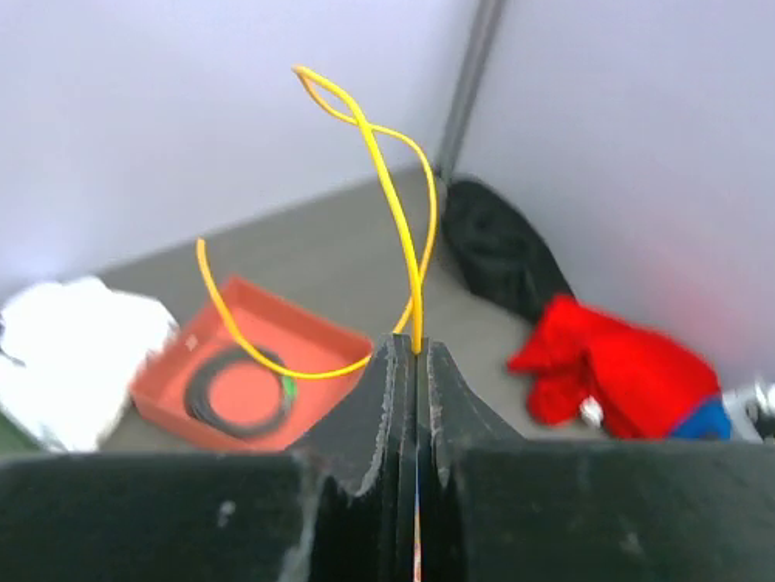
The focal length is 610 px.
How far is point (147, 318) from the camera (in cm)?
69.6
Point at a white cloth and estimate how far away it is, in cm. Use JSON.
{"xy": [78, 339], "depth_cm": 63.3}
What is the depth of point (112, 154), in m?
0.677
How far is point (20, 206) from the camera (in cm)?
65.0
